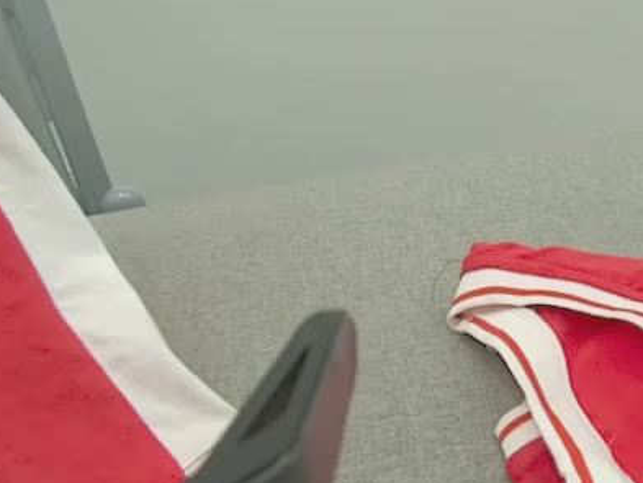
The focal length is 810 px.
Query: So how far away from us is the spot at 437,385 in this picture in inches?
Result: It's 11.6 inches away.
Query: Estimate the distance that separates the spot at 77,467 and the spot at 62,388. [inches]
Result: Estimated: 1.0 inches.
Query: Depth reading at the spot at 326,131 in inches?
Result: Estimated at 32.3 inches.
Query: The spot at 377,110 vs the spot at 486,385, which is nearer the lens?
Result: The spot at 486,385, by the look of it.
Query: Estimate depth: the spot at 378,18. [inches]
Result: Approximately 30.1 inches.
